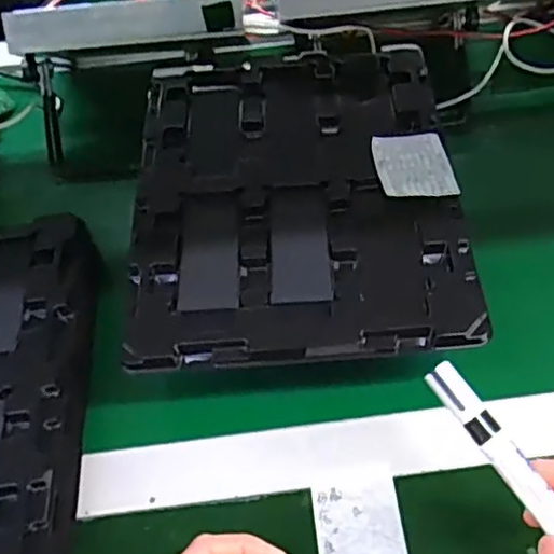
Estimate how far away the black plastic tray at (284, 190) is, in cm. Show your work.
Endpoints: (125, 328), (490, 328)
Actual size: about 25.5 cm
Size in pixels = 490 - 125 = 365 px
Focal length: about 690 px
Depth = focal length * actual size / size in pixels = 690 * 25.5 / 365 = 48.2 cm
